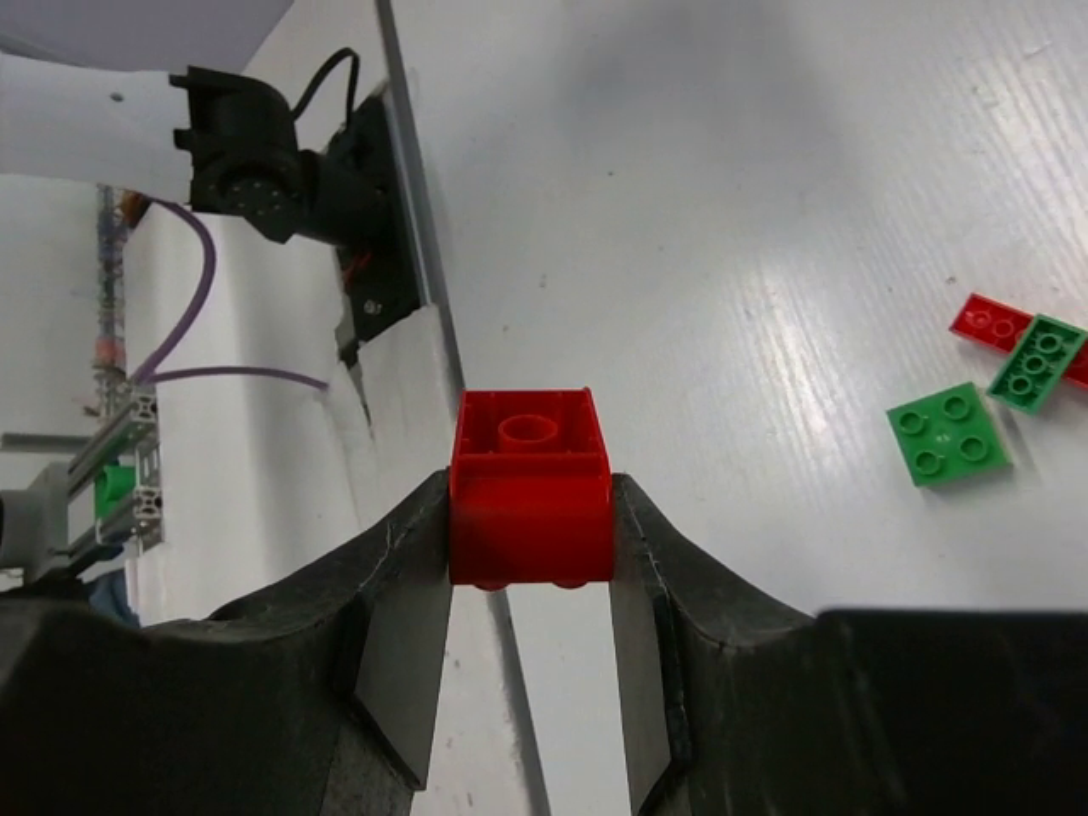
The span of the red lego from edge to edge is 3.2 cm.
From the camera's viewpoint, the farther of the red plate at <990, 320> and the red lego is the red plate.
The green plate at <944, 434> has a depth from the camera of 24.6 cm.
